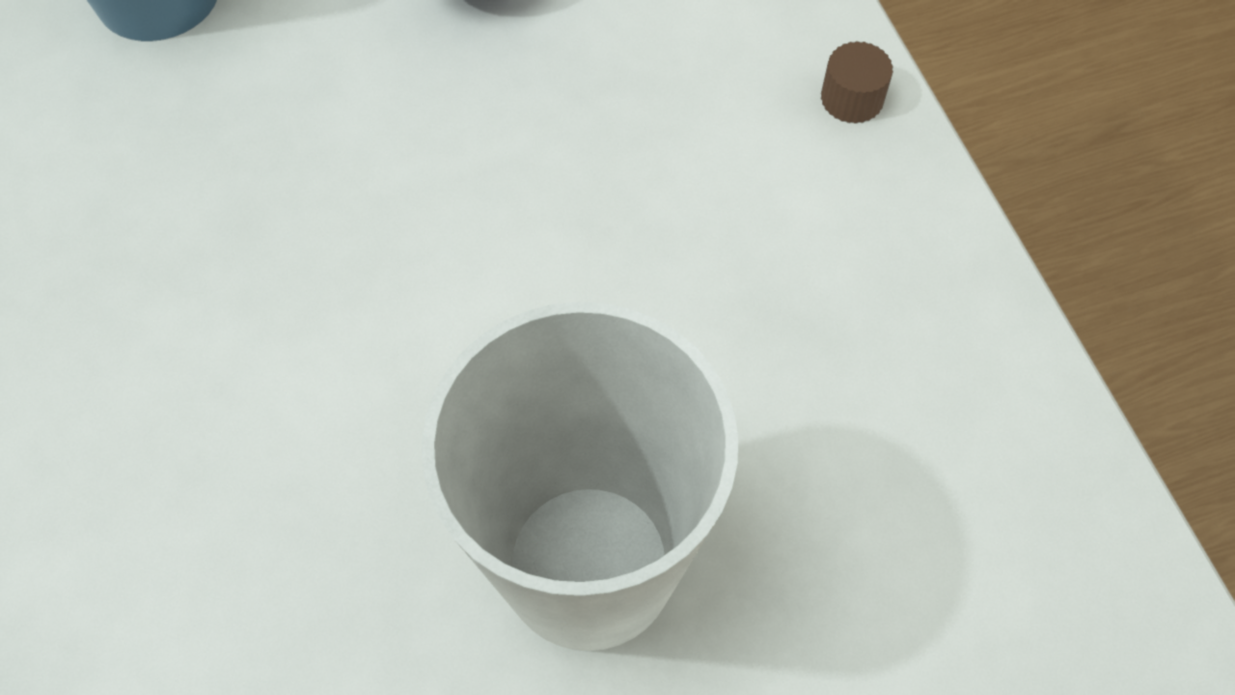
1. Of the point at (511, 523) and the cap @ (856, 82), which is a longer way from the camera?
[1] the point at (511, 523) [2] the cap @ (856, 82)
[2] the cap @ (856, 82)
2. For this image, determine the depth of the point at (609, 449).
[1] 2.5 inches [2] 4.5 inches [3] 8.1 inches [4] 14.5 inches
[4] 14.5 inches
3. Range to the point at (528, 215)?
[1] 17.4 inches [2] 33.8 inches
[1] 17.4 inches
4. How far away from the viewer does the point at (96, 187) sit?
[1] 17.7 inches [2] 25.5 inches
[1] 17.7 inches
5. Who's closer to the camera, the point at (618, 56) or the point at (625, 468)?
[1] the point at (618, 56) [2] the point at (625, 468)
[2] the point at (625, 468)
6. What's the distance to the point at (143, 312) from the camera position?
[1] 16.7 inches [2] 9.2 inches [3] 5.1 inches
[1] 16.7 inches
